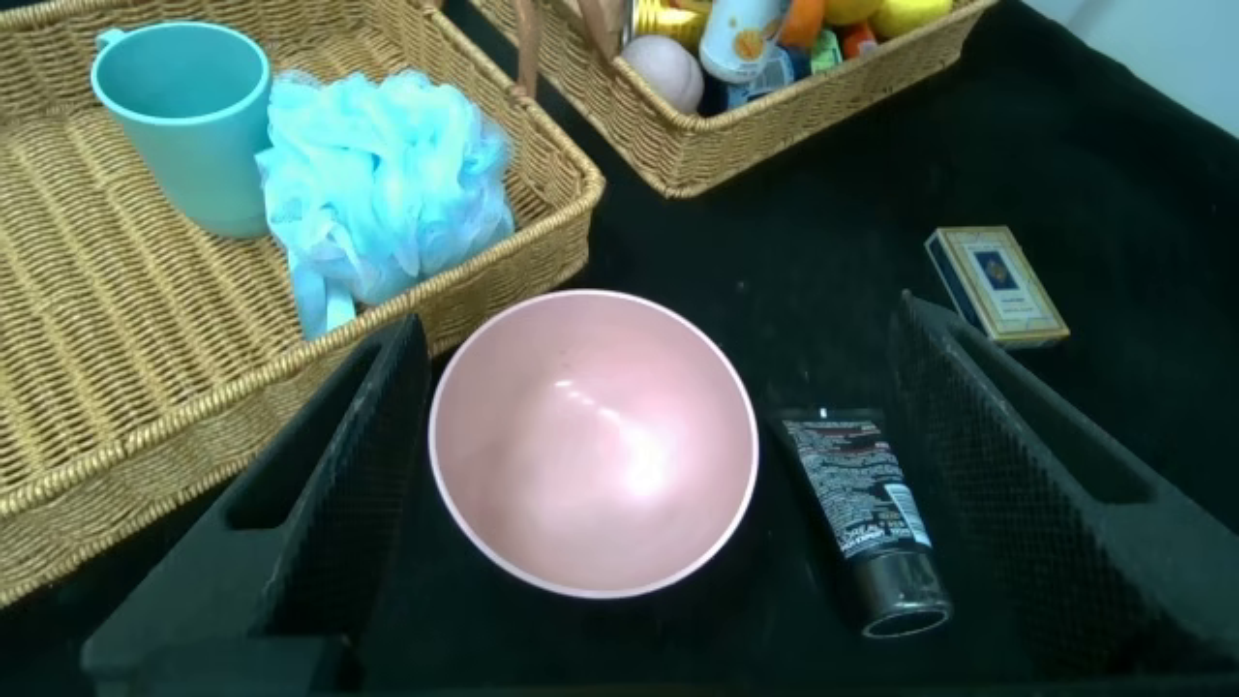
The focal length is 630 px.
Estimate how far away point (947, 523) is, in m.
0.358
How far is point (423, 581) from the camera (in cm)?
30.3
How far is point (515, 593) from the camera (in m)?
0.306
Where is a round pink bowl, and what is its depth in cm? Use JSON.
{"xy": [595, 426], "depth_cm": 34.6}
